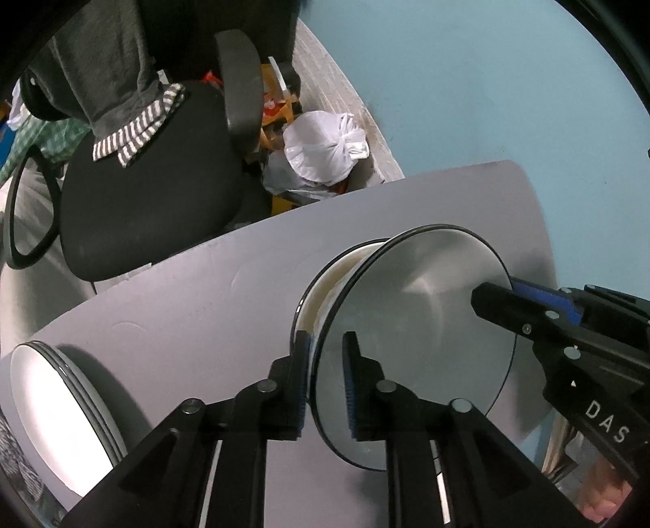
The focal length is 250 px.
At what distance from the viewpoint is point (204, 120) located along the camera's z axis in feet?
1.231

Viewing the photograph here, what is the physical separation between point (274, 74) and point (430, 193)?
2.034 ft

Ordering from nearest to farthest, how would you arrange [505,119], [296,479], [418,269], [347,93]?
[418,269], [296,479], [505,119], [347,93]

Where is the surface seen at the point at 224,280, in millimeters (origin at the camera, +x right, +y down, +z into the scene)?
(-71, 5, 167)

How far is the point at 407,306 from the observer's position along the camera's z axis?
0.441ft

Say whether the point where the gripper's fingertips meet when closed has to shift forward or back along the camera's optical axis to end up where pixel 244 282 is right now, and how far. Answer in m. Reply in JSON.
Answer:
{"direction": "forward", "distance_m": 0.039}

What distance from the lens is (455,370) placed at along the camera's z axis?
13.2 centimetres

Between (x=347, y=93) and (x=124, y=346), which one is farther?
(x=347, y=93)

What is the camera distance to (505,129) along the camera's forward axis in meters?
0.220

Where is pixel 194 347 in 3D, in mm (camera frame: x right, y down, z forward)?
(-97, 55, 160)

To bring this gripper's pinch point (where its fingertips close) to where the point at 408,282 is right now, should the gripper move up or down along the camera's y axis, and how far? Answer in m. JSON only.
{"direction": "up", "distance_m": 0.030}

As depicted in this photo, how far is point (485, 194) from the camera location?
0.211 m

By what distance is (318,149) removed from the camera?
544 millimetres

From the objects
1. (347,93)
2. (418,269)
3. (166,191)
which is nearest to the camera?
(418,269)

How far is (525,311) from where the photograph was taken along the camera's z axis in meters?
0.085

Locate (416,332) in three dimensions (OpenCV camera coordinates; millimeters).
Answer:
(54, 35, 138)

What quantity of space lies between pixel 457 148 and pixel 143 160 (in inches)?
22.60

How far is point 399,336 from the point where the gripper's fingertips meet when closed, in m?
0.045

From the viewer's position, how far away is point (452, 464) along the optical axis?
1.87 inches

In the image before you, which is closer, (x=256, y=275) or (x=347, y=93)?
(x=256, y=275)

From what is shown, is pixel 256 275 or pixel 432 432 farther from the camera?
pixel 256 275

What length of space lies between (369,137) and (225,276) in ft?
1.817

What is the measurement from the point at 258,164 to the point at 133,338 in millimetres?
626

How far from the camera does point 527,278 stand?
0.218 metres

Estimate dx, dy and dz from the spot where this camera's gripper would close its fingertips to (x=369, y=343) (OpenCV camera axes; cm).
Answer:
(2.5, 0.5, 0.3)

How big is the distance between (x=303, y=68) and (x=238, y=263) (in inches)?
34.74

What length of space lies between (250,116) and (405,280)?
0.837ft
